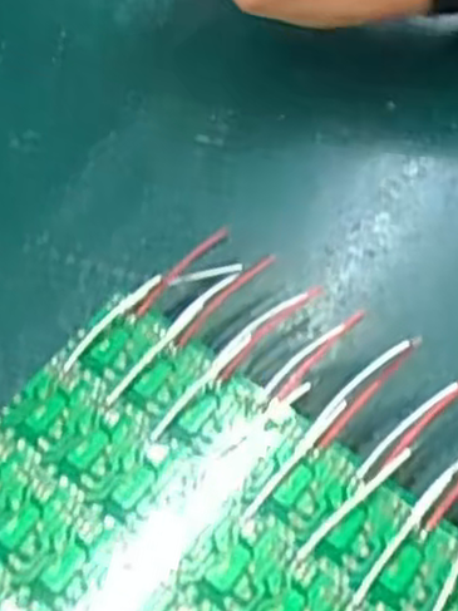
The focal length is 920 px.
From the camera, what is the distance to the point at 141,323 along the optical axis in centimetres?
30.5

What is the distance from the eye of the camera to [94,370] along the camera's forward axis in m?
0.299

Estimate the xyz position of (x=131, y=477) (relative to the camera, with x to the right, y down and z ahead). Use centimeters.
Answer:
(-2.8, 5.0, 28.2)

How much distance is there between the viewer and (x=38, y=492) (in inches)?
11.13

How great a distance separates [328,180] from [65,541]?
0.510 ft

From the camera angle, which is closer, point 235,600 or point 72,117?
point 235,600

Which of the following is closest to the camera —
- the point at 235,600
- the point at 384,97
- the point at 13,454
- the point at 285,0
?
the point at 235,600

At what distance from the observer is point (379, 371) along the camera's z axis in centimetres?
28.2

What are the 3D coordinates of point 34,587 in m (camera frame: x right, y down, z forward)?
(-0.053, 0.077, 0.270)

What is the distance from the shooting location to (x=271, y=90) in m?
0.366

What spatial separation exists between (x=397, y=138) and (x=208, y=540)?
0.547ft

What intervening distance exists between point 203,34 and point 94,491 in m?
0.198

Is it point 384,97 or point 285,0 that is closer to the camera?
point 285,0

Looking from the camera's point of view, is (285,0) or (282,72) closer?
(285,0)

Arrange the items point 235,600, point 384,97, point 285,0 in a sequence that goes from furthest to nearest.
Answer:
point 384,97 > point 285,0 > point 235,600

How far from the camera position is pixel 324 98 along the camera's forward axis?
36.2 cm

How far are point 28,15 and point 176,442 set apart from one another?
0.220m

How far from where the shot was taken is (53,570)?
271mm

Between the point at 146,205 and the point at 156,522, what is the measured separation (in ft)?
0.399

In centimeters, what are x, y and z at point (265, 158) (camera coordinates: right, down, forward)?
(1.4, -5.6, 34.9)

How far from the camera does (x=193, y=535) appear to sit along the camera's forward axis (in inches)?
10.69

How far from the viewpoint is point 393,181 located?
338 mm

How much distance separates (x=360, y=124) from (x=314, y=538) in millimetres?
164
